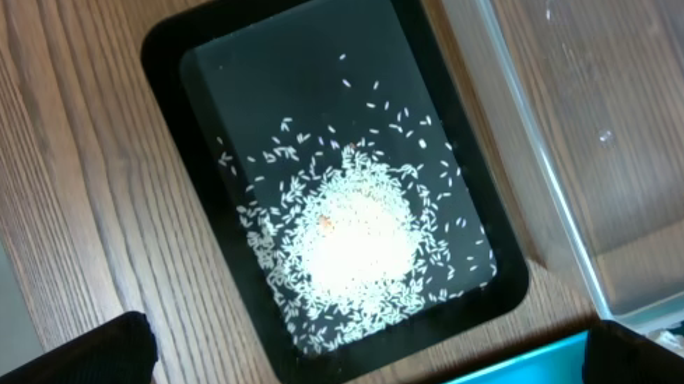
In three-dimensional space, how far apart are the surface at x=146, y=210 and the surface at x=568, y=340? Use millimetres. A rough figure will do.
332 millimetres
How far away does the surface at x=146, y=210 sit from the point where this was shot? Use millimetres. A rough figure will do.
349 millimetres
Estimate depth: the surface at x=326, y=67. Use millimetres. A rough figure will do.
336 millimetres
